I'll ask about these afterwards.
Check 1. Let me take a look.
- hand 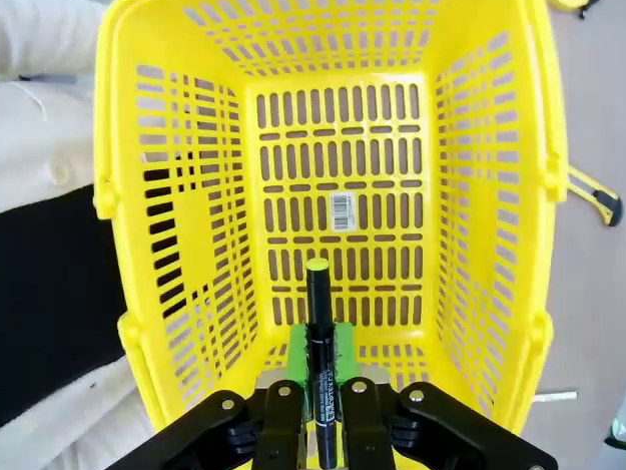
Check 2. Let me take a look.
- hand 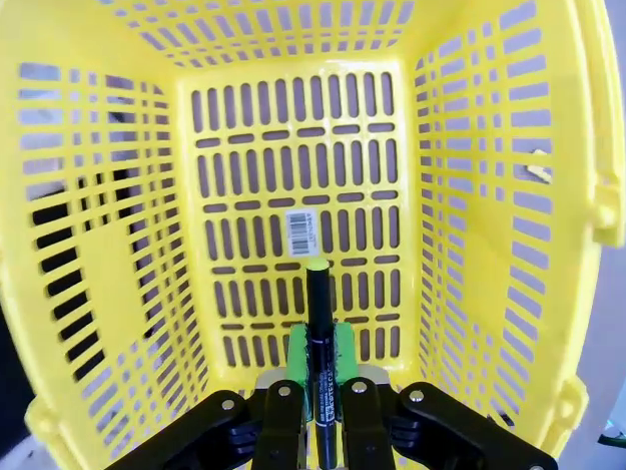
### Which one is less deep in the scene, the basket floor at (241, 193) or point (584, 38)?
point (584, 38)

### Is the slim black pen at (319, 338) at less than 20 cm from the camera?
yep

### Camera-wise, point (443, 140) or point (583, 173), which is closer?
point (583, 173)

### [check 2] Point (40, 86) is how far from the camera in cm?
13

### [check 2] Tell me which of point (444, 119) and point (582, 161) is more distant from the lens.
point (444, 119)

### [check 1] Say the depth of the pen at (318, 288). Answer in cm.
13

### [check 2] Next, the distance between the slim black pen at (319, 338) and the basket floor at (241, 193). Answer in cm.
18

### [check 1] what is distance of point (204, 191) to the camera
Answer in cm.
28

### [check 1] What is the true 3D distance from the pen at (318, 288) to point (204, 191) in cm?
19

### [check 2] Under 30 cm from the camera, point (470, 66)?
yep

